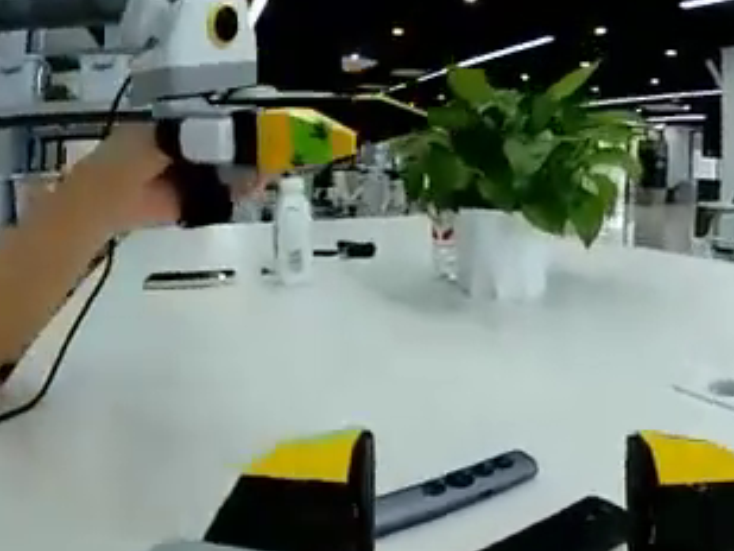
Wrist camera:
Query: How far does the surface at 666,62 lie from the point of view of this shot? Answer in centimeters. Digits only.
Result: 448.9
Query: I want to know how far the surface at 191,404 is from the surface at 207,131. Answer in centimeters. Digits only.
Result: 25.2
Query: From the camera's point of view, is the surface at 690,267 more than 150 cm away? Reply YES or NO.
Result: NO
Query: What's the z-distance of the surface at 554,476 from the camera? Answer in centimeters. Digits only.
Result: 27.8
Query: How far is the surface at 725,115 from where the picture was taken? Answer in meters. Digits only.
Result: 4.068
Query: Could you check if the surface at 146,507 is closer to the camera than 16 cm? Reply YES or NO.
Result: NO
